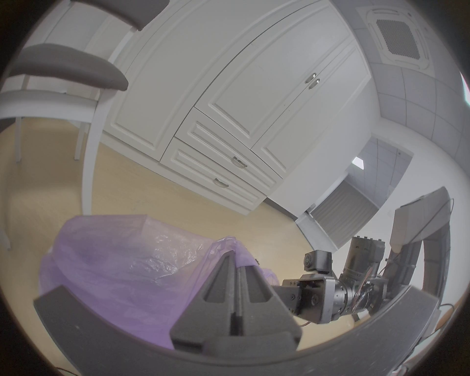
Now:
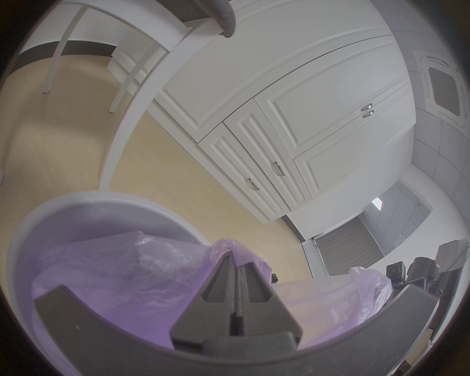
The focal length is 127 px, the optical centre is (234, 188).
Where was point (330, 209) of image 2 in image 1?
[311, 182]
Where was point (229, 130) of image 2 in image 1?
[182, 141]
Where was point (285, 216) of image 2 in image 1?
[266, 200]
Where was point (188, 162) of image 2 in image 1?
[156, 180]
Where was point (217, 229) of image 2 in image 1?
[195, 233]
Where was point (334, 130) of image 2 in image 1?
[282, 110]
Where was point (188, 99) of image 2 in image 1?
[138, 125]
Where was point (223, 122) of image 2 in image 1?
[175, 136]
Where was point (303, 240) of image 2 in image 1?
[296, 218]
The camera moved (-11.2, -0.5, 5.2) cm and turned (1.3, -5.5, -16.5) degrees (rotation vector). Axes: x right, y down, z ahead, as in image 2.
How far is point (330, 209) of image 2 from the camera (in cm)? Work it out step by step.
Same point in image 1: (311, 182)
Lens distortion: too large to triangulate
Depth ~ 168.8 cm
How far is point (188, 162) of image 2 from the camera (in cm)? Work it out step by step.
Same point in image 1: (156, 180)
Lens distortion: too large to triangulate
Depth ~ 65.0 cm
